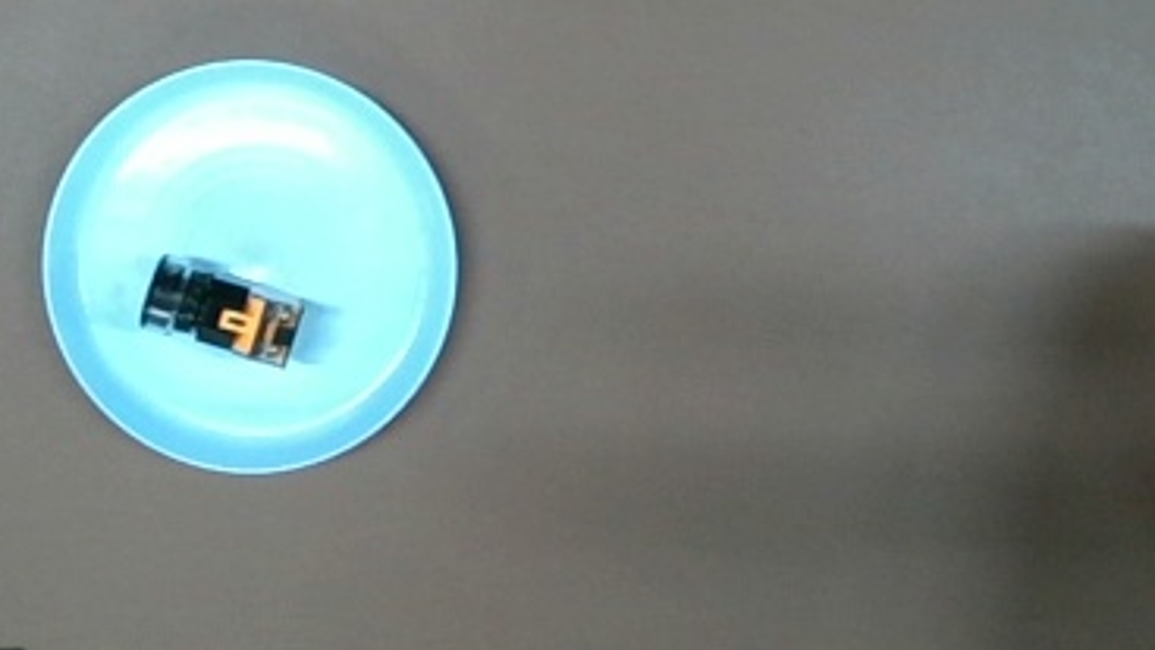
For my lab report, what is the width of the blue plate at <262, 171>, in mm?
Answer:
187 millimetres
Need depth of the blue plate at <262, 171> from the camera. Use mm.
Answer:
558 millimetres
